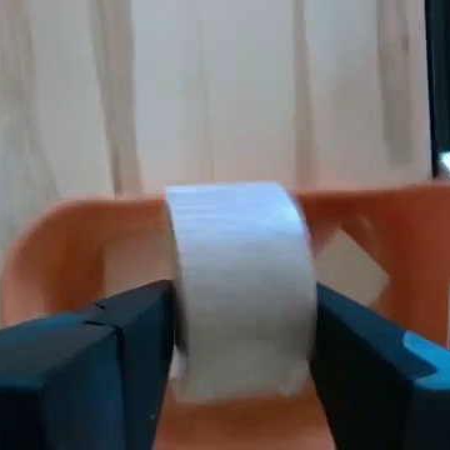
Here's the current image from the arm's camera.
<question>Which gripper-frame move puts the fingers right at the orange tray seen at [446, 238]?</question>
<answer>Right by 3.0 inches, up by 0.1 inches and forward by 1.4 inches.</answer>
<question>In image space from the wrist cam, does the gripper go up or down toward the pale wood block seen at [240, 251]?</question>
<answer>Up.</answer>
